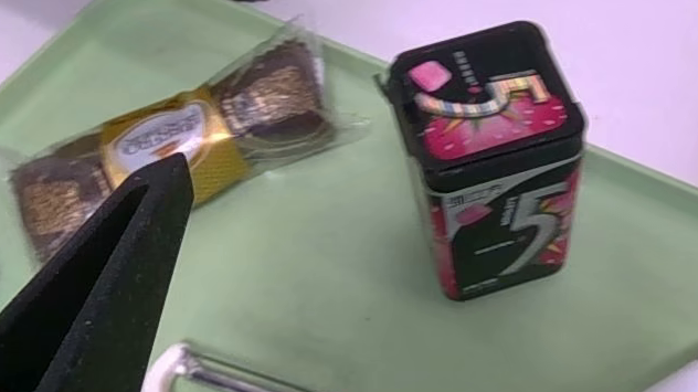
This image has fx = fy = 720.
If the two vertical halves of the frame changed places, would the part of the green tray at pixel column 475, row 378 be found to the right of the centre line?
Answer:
No.
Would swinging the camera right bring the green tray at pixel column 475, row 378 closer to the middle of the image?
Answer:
Yes.
